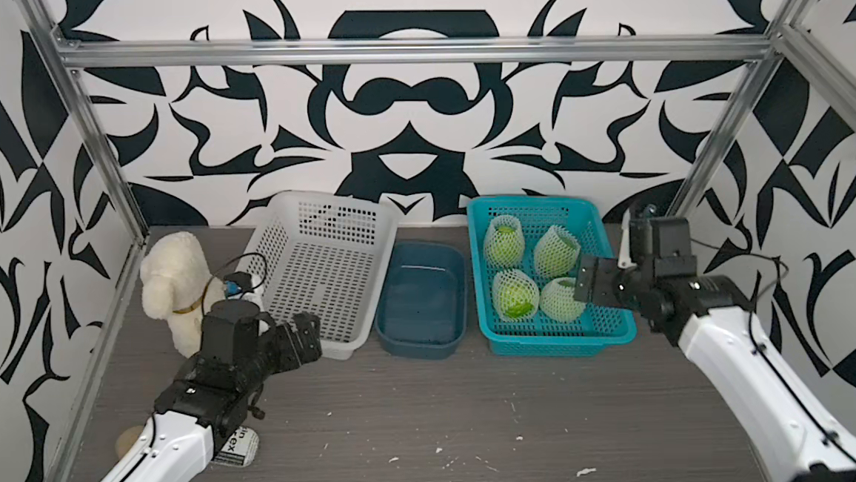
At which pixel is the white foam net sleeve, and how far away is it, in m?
(503, 239), 1.095 m
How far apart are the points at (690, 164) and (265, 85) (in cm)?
86.4
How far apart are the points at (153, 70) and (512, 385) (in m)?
0.842
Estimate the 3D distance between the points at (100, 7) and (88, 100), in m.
0.184
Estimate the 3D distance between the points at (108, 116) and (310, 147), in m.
0.379
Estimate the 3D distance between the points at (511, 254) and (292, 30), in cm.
57.4
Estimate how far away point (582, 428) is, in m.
0.946
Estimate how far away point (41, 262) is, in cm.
93.8
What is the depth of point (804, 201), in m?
0.891
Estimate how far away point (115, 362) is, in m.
1.028
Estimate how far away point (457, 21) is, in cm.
93.0
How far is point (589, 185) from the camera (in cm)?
119.5
